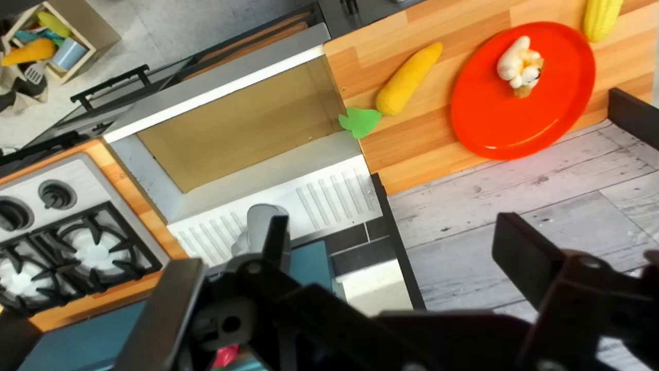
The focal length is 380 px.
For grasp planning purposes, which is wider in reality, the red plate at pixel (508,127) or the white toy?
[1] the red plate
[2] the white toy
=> [1]
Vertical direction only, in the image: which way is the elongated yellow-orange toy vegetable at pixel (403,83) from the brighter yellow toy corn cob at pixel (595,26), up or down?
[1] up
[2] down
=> [2]
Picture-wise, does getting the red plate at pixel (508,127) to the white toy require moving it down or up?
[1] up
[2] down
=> [1]
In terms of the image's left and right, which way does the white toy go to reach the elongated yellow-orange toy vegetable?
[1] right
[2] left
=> [2]
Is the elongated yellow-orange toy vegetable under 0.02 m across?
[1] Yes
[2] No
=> [2]
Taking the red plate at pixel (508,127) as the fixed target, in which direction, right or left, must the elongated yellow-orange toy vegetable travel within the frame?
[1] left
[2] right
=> [2]
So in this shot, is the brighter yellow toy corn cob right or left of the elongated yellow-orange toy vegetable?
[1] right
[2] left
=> [1]
